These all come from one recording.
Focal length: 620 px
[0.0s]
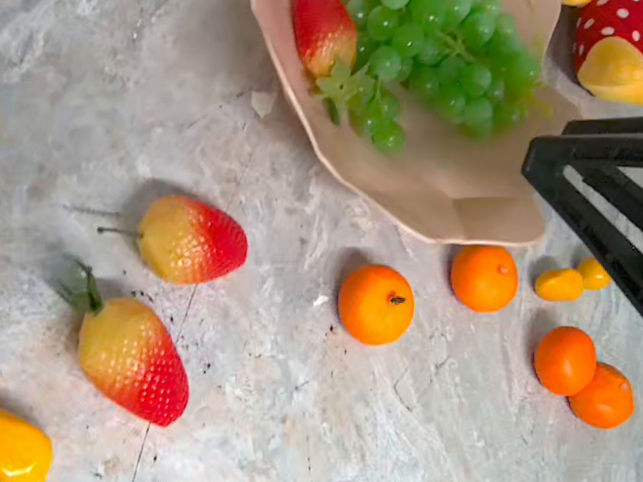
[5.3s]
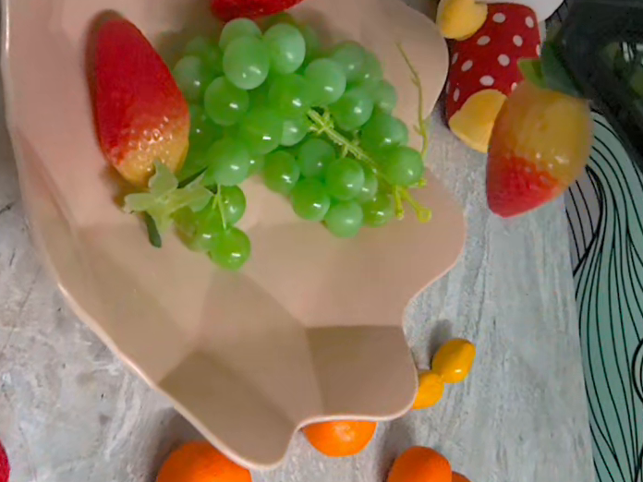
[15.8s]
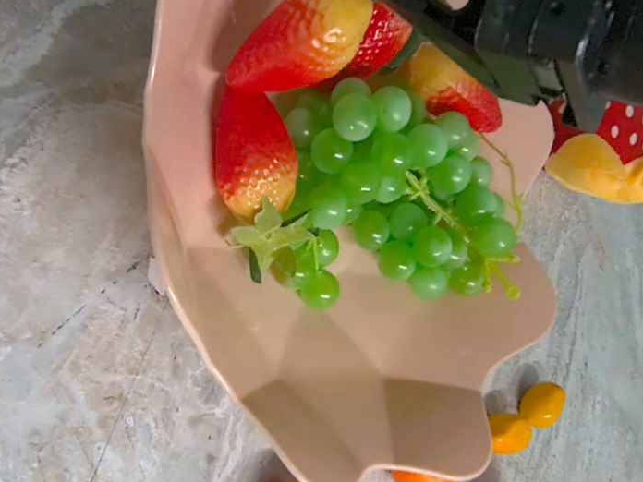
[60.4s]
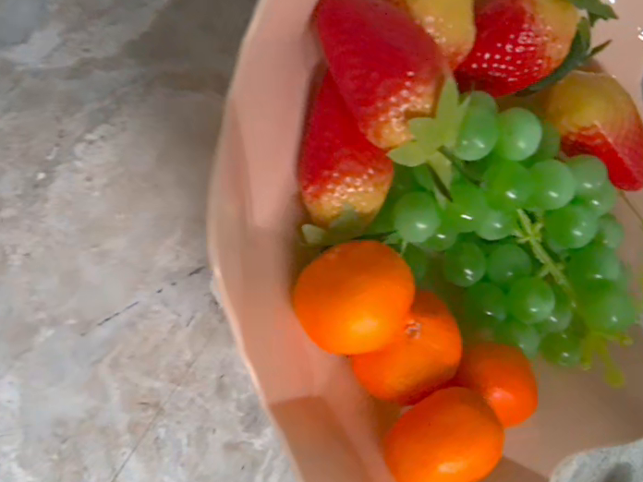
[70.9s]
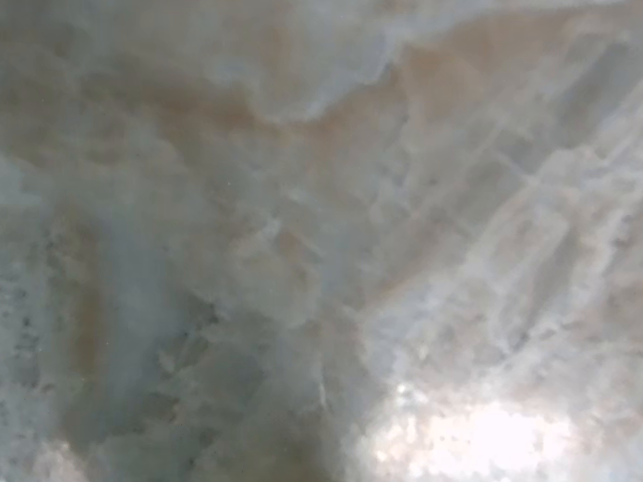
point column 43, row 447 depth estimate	8.0 centimetres
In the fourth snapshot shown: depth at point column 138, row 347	22.2 centimetres
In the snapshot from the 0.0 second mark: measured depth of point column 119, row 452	26.9 centimetres
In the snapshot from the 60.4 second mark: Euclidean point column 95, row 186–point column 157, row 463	9.9 centimetres
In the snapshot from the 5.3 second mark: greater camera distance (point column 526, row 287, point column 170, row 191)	point column 526, row 287
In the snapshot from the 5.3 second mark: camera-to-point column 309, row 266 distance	31.5 centimetres
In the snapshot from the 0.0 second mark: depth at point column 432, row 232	33.6 centimetres
